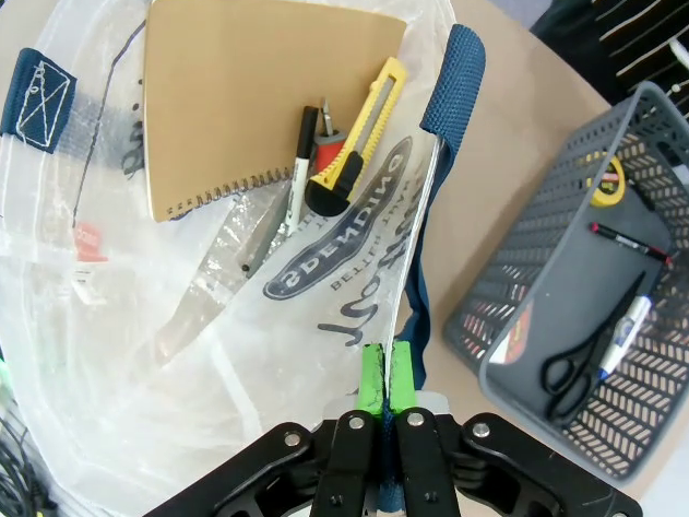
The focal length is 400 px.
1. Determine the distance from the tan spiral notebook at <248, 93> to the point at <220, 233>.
5.5 inches.
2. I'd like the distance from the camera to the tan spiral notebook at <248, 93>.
9.7 inches.
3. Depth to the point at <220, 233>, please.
13.6 inches.
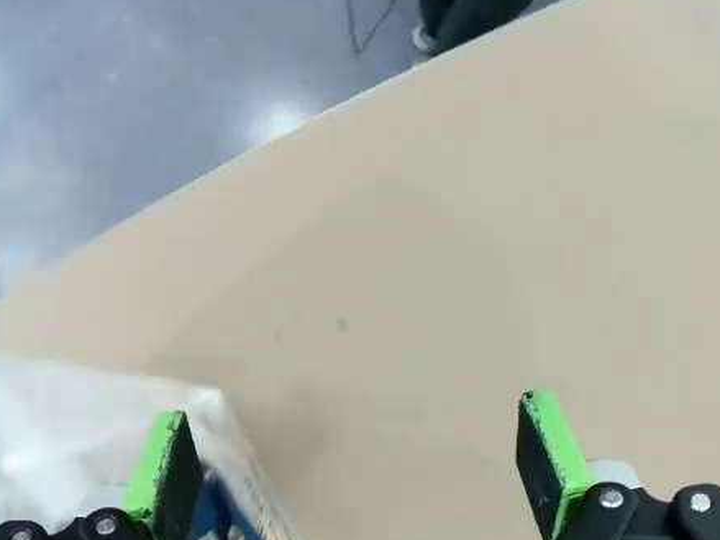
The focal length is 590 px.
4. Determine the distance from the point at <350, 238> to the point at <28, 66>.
59.9 inches.
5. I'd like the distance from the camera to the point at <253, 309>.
21.4 inches.
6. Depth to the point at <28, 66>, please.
60.7 inches.
